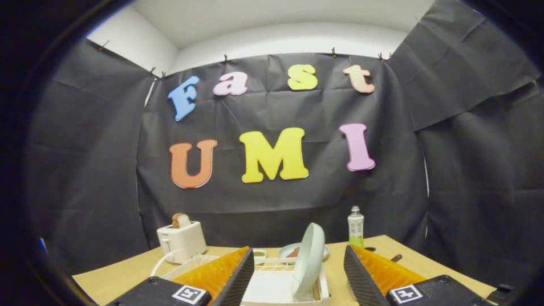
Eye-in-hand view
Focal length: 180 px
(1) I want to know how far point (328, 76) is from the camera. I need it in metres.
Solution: 1.079
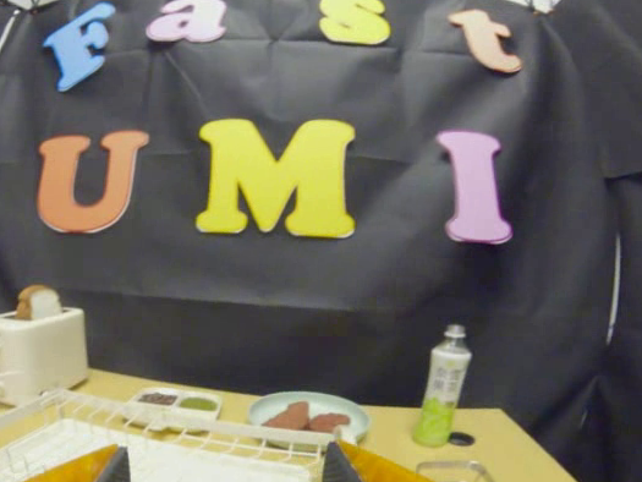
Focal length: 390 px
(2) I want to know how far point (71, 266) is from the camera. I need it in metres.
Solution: 0.824
